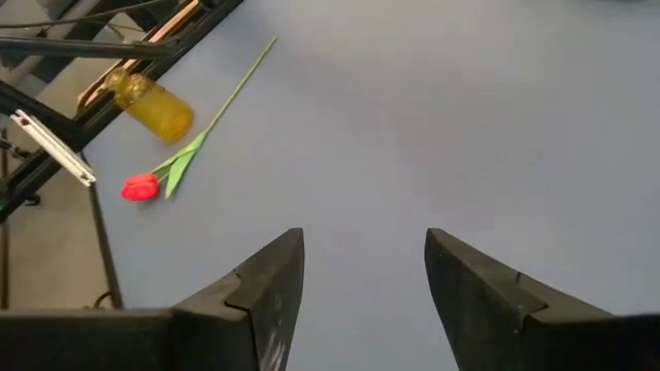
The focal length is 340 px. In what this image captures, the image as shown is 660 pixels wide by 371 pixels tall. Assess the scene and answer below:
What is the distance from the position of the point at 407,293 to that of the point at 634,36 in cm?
31.8

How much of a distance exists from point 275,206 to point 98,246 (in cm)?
29.8

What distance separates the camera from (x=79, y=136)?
603mm

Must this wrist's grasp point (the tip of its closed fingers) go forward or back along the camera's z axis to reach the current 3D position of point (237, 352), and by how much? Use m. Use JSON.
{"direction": "back", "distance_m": 0.057}

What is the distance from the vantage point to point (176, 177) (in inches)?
18.35

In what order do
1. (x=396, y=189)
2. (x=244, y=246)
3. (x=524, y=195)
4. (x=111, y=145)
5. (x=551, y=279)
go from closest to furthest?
(x=551, y=279) → (x=524, y=195) → (x=396, y=189) → (x=244, y=246) → (x=111, y=145)

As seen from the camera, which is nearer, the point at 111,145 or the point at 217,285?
the point at 217,285

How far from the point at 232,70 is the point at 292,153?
0.225 metres

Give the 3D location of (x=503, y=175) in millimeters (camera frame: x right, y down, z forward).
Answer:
(154, -11, 300)

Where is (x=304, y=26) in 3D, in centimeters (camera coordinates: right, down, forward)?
(-4.6, -25.2, 51.4)

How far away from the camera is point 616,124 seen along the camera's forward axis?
28.0 cm

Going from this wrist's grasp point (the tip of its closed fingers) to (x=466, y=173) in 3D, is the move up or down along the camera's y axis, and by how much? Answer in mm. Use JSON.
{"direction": "up", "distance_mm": 32}

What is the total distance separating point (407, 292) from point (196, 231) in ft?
0.904

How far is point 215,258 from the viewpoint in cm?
39.1

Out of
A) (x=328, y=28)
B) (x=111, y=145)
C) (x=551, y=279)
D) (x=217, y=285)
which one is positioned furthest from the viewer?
(x=111, y=145)

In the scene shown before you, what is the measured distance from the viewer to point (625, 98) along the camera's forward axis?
0.939ft

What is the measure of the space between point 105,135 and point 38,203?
0.562 ft

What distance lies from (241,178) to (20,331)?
404 millimetres

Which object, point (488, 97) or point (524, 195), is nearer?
point (524, 195)

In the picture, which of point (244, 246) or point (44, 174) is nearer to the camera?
point (244, 246)

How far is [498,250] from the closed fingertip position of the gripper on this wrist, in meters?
0.212

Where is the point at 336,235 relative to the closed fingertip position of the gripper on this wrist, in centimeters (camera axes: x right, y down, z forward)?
(-0.8, 3.0, 23.1)

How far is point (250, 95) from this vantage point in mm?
494

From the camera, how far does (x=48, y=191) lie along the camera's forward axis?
603mm

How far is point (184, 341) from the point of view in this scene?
0.037 meters

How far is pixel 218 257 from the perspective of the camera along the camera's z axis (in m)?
0.389

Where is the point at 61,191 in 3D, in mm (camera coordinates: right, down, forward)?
(-488, 6, 585)
